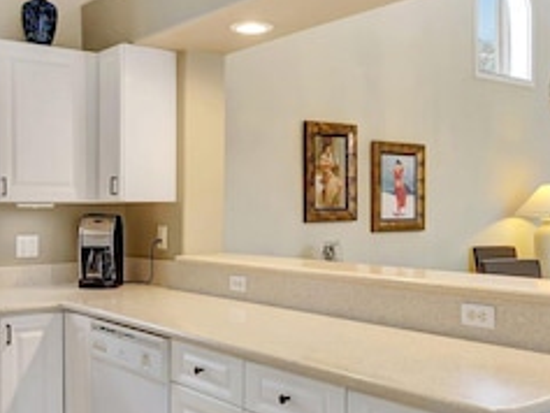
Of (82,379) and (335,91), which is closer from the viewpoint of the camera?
(82,379)

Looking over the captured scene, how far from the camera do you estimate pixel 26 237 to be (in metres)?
3.92

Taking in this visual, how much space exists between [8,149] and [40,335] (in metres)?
0.92

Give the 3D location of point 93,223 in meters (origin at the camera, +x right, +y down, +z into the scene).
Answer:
(-0.97, 0.09, 3.84)

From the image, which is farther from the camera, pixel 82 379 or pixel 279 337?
pixel 82 379

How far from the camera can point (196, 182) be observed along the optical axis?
12.9ft

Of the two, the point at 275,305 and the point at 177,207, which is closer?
the point at 275,305

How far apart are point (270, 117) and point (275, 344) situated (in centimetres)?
252

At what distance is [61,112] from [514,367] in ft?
8.33

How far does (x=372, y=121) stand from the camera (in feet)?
17.7

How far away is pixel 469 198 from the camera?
20.2 feet

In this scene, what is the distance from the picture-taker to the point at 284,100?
479cm

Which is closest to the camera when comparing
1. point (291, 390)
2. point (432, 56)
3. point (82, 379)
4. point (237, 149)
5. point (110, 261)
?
point (291, 390)

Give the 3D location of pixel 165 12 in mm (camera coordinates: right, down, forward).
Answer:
(-523, -921, 3430)

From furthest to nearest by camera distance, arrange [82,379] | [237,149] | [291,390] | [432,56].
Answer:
[432,56] > [237,149] > [82,379] > [291,390]

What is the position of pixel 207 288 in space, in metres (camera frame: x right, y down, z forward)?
(-0.35, 0.41, 3.70)

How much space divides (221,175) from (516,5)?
391 cm

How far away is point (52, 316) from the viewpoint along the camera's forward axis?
333 centimetres

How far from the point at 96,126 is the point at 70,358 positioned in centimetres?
122

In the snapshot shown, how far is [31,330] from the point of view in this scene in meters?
3.26

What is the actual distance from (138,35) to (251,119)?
1139 mm

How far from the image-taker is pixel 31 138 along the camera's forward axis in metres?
3.59

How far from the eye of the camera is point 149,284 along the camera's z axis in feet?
13.4
